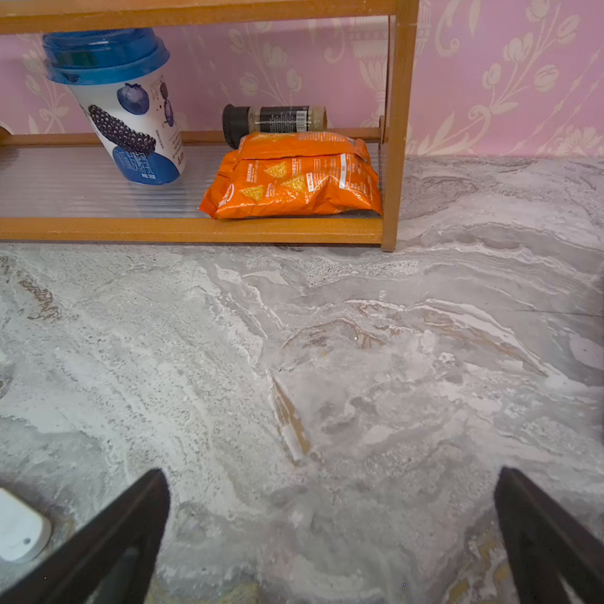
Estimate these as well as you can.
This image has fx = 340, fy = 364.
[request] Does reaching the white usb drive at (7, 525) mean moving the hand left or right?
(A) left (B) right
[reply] (A)
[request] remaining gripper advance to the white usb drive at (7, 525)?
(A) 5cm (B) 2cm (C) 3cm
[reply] (C)
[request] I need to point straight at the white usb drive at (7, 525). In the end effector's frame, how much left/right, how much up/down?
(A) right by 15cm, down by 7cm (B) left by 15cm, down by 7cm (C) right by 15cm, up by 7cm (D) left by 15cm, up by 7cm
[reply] (B)
